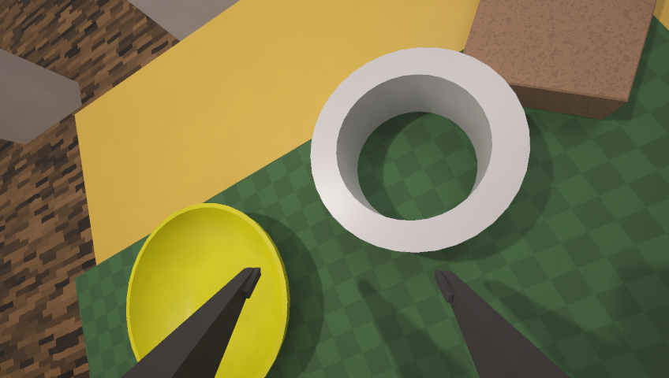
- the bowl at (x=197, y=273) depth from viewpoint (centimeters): 22.8
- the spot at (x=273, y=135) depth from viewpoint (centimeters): 23.2
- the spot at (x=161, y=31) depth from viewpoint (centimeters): 149.7
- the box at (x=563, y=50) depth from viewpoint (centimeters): 15.4
